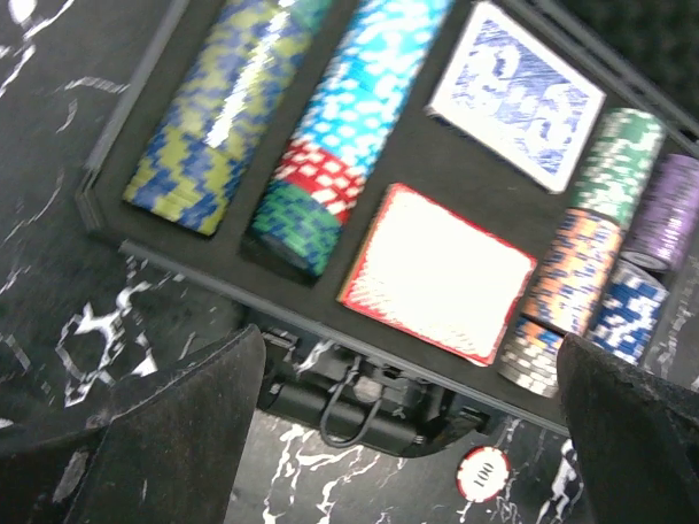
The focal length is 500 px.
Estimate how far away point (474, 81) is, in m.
0.26
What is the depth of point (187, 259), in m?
0.22
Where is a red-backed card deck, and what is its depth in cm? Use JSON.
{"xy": [439, 276], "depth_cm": 25.7}
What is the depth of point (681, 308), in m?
0.41
